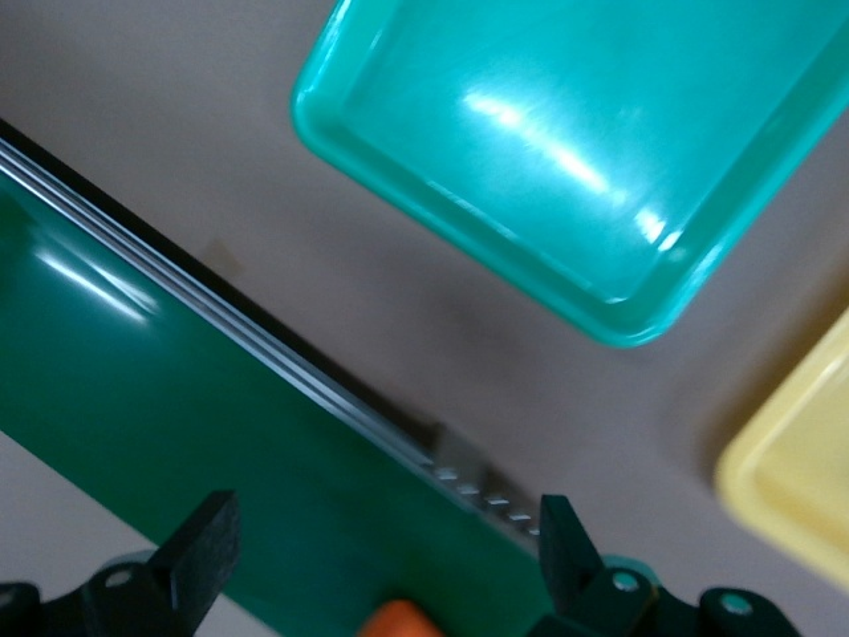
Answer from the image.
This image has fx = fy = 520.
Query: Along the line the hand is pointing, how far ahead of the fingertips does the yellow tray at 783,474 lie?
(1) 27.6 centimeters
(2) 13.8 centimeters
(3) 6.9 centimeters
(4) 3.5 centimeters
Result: (2) 13.8 centimeters
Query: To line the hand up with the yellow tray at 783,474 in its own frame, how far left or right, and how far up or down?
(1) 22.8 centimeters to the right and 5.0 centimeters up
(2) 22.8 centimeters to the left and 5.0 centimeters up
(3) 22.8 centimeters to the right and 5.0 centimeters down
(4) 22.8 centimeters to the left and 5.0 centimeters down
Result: (3) 22.8 centimeters to the right and 5.0 centimeters down
